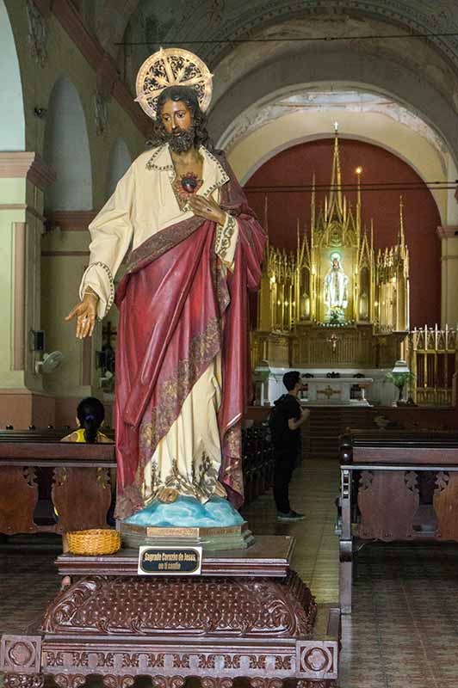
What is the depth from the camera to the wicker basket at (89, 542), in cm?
421.1
